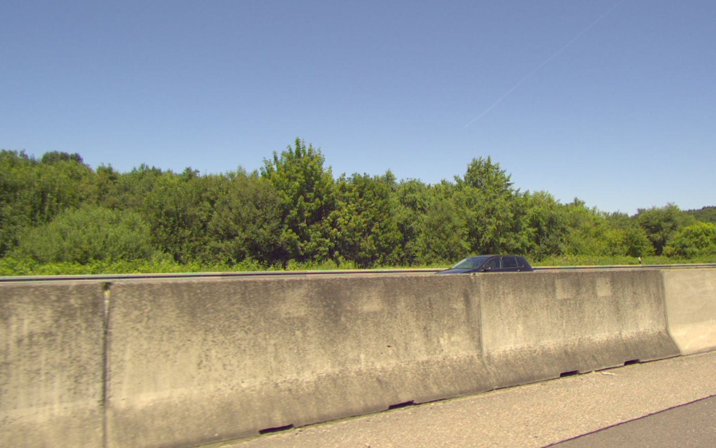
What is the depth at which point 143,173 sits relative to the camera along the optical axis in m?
65.6

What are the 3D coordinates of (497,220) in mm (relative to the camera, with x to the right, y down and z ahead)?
(15878, -353, 54753)

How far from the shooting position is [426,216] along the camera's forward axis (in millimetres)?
50821

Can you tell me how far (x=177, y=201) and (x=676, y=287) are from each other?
3589cm

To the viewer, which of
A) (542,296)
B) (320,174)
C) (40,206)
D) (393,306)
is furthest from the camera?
(320,174)

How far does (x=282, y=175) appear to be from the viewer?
41.9m

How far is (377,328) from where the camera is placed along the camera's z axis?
452cm

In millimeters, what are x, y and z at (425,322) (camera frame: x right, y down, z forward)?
(677, 946, 4820)

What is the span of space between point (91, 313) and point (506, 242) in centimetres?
5652

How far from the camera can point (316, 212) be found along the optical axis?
42.3 metres

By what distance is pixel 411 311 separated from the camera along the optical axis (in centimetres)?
473

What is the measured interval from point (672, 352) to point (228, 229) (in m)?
36.9

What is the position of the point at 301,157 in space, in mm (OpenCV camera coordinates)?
(-4908, -5564, 42642)

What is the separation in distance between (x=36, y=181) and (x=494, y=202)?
141 feet

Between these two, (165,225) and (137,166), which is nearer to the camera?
(165,225)

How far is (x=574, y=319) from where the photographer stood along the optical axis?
5.88m

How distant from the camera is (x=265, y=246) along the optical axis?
3914 cm

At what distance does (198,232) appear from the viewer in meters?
41.4

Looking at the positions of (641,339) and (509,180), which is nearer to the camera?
(641,339)

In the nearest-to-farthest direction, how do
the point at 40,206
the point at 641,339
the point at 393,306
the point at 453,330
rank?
the point at 393,306, the point at 453,330, the point at 641,339, the point at 40,206

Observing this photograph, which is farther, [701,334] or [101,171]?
[101,171]

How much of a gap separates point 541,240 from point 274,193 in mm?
35260

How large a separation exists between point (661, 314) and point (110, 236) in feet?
87.1
